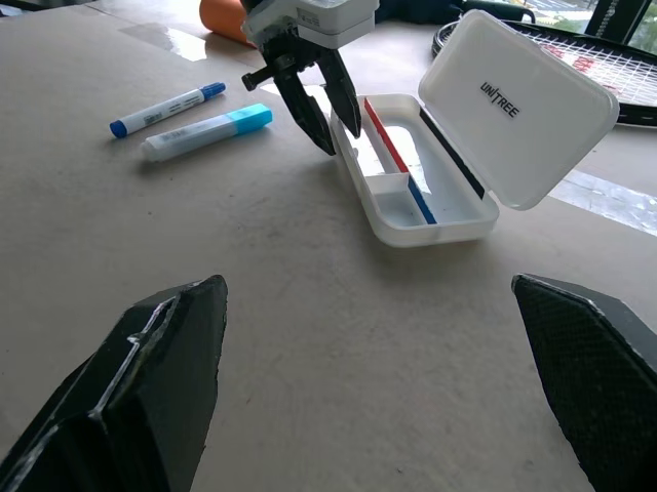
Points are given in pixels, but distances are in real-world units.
Operator: Now find how far the spot at (309, 16) is from the spot at (63, 84).
Robot: 29.5 centimeters.
Operator: What's the z-distance of the spot at (184, 155) from the camera?
Robot: 32.4 centimeters.
Operator: Quick one: the spot at (309, 16) nearer the lens than the spot at (153, 129)? (Y/N)
Robot: Y.
